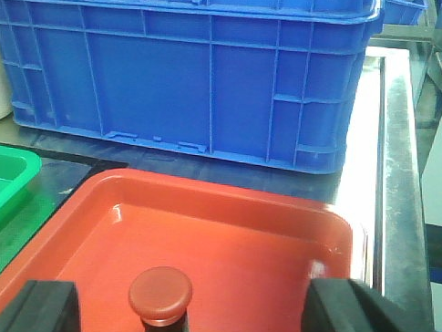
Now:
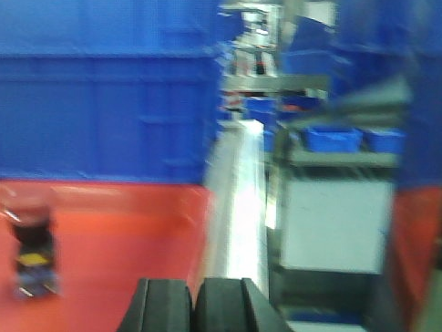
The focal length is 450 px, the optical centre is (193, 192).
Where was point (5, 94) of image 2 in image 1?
[113, 50]
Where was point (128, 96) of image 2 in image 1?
[259, 65]
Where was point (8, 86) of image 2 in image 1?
[116, 41]
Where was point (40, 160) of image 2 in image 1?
[151, 125]
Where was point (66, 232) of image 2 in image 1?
[186, 254]
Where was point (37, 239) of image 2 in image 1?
out of view
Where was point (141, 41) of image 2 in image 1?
out of view
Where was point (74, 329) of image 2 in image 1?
out of view
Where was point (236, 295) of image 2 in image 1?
on the gripper
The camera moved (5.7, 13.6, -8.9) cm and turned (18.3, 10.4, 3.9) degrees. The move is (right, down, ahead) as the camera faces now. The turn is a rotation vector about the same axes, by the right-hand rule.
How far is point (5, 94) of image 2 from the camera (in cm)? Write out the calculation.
In image 1: (113, 50)
Lens distortion: small
Without the rotation = (113, 50) rotated by (-18.3, -10.4, -3.9) degrees = (25, 204)
Disparity in y = 204 - 94 = 110 px
Pixels from centre = 204 - 192 = 12 px
Depth = (focal length * move down - pixels from centre * move ahead) / disparity = (450 * 13.6 - 12 * (-8.9)) / 110 = (6120 - (-106.8)) / 110 = 6226.8 / 110 = 56.6 cm
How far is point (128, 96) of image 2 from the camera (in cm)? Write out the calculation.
In image 1: (259, 65)
Lens distortion: small
Without the rotation = (259, 65) rotated by (-18.3, -10.4, -3.9) degrees = (172, 211)
Disparity in y = 211 - 96 = 115 px
Pixels from centre = 211 - 192 = 19 px
Depth = (focal length * move down - pixels from centre * move ahead) / disparity = (450 * 13.6 - 19 * (-8.9)) / 115 = (6120 - (-169.1)) / 115 = 6289.1 / 115 = 54.7 cm
